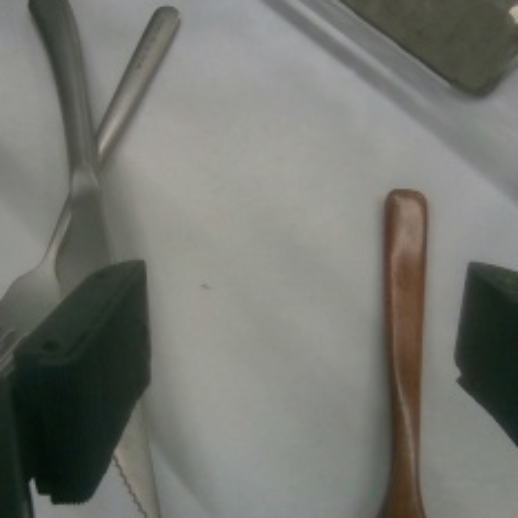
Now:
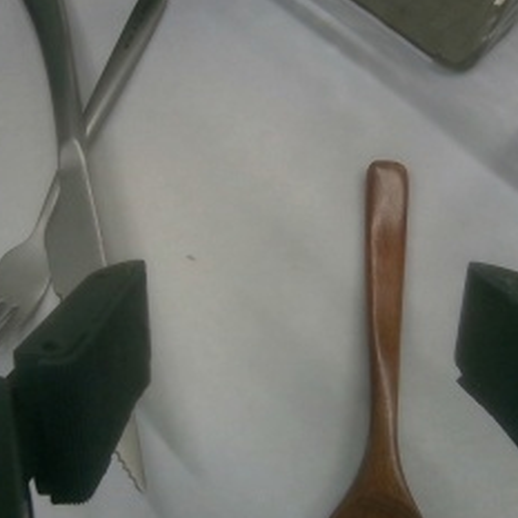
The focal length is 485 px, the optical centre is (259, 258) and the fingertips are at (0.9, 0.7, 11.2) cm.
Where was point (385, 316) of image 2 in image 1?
[406, 352]
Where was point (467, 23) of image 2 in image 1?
[487, 48]
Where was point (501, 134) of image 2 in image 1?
out of view
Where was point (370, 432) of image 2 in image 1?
[391, 470]
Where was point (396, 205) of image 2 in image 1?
[416, 235]
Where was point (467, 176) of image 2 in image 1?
[488, 205]
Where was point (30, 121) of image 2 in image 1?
[40, 143]
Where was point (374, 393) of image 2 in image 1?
[396, 432]
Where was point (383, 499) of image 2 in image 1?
out of view
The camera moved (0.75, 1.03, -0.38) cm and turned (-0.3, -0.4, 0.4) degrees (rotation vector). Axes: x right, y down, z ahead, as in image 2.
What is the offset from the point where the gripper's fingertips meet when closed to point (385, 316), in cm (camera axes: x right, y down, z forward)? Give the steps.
Match in image 1: (406, 352)
Lens distortion: small
Corrected for the turn = (406, 352) rotated by (0.3, 0.4, -0.4) degrees = (410, 349)
Shift in y = 349 - 316 = 33 px
Pixels from centre = 349 - 258 = 91 px
Depth = (focal length × move down - pixels from centre × move ahead) / shift = (485 × 1.03 - 91 × (-0.38)) / 33 = (499.55 - (-34.58)) / 33 = 534.13 / 33 = 16.2 cm
Right of the camera = (x - centre x) × depth / focal length = (385 - 259) × 16.2 / 485 = 4.2 cm
Down from the camera = (y - centre y) × depth / focal length = (316 - 258) × 16.2 / 485 = 1.9 cm
Offset = (right, down, depth) - fingertips = (4.2, 1.9, 16.2) - (0.9, 0.7, 11.2) = (3.3, 1.2, 5.0) cm
If I closed now, would that point be between the fingertips? no
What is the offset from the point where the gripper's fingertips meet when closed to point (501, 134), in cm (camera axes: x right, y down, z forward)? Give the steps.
Match in image 1: out of view, so can't triangulate
Depth ≈ 19.7 cm
Right of the camera = (x - centre x) × depth / focal length = (501 - 259) × 19.7 / 485 = 9.8 cm
Down from the camera = (y - centre y) × depth / focal length = (134 - 258) × 19.7 / 485 = -5.0 cm
Offset = (right, down, depth) - fingertips = (9.8, -5.0, 19.7) - (0.9, 0.7, 11.2) = (8.9, -5.7, 8.5) cm
If I closed now, would that point be between the fingertips? no
